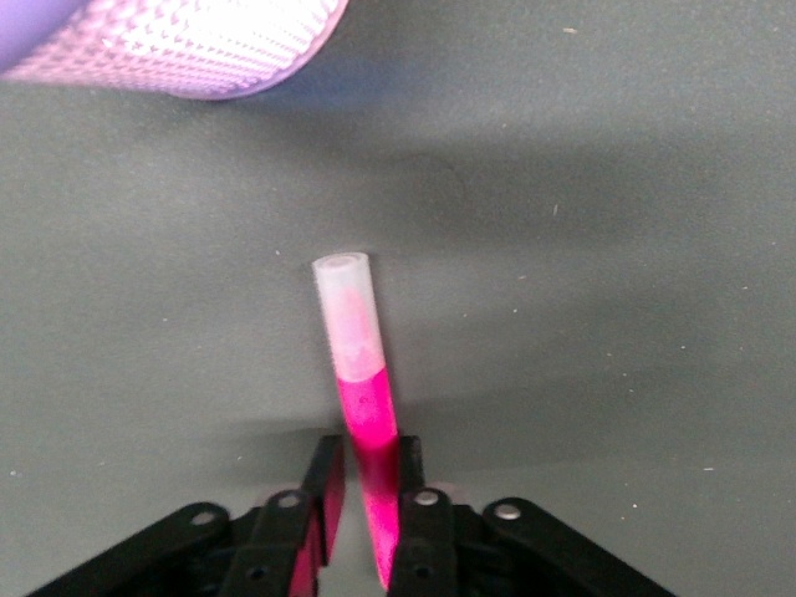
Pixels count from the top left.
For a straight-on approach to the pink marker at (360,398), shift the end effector 0.002 m to the left and 0.034 m up.
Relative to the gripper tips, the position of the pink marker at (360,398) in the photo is higher.
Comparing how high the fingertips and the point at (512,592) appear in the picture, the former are higher.
